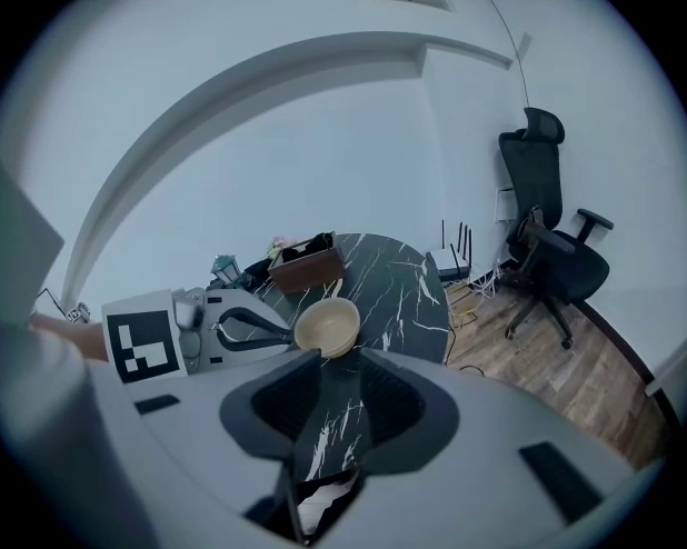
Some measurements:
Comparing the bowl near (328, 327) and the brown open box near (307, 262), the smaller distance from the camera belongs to the bowl.
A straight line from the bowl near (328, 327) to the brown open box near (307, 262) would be 7.1 in long.
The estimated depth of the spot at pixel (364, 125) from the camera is 21.7 in.
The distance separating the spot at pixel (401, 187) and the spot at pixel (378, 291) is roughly 23.4 in.
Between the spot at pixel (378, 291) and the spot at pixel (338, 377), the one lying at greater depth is the spot at pixel (378, 291).
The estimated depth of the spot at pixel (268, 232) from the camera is 28.3 in.
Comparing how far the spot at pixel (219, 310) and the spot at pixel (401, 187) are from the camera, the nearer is the spot at pixel (219, 310).
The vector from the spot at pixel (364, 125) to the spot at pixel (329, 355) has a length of 32.0 in.
